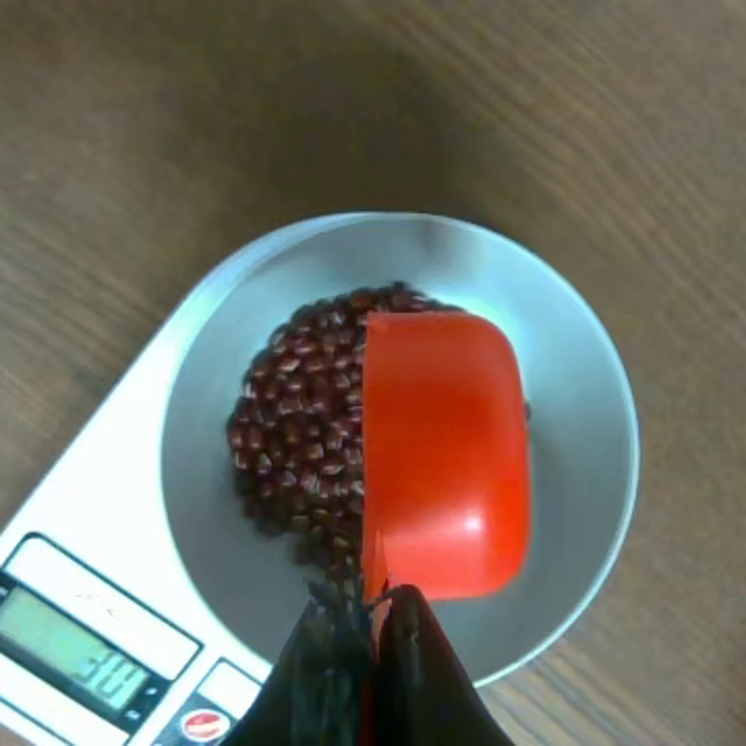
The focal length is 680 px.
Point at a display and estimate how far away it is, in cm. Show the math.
Location: (27, 622)
Endpoints: (1, 607), (134, 691)
Apparent size = sqrt((134 - 1)^2 + (691 - 607)^2) = 157 px
Physical size: about 5.1 cm
Distance = focal length * physical size / apparent size = 680 * 5.1 / 157 = 22.1 cm
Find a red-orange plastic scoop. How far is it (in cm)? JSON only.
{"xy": [448, 510], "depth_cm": 11.7}
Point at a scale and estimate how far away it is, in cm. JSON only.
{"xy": [79, 643], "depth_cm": 21.8}
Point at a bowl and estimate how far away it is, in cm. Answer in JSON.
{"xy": [340, 251], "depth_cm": 17.5}
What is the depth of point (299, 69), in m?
0.246
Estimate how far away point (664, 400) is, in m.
0.266
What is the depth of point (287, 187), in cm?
24.5
